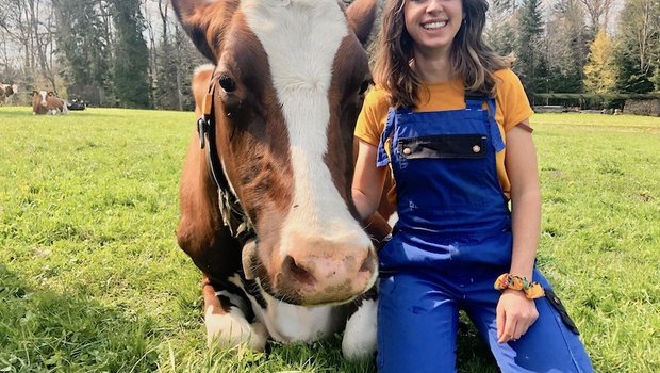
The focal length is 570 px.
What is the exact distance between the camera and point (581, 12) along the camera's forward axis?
180 ft

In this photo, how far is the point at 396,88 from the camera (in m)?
2.89

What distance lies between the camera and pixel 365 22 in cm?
299

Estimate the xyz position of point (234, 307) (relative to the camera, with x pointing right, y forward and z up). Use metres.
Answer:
(-0.55, 3.24, -0.69)

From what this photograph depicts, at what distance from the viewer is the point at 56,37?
159ft

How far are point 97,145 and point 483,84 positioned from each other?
10519 millimetres

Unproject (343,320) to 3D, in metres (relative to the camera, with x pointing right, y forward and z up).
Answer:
(0.08, 3.25, -0.77)

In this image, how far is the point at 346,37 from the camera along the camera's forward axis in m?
2.39

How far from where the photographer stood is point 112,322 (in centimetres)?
326

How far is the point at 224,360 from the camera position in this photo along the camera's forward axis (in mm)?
2789

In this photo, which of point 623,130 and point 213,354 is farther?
point 623,130

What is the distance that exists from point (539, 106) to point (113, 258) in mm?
47173

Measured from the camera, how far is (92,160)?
9.40 m

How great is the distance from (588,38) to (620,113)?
450 inches

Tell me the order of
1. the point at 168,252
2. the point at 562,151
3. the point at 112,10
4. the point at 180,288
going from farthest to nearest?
the point at 112,10 → the point at 562,151 → the point at 168,252 → the point at 180,288

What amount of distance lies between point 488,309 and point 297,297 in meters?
1.12

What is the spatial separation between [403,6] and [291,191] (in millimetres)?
1392

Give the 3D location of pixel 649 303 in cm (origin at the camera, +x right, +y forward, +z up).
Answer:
(219, 387, -80)

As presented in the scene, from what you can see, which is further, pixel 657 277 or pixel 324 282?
pixel 657 277

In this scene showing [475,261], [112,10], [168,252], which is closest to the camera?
[475,261]

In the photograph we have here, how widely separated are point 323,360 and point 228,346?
0.49 meters

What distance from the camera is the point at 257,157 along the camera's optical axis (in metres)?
2.24

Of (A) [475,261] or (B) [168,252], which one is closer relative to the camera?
(A) [475,261]
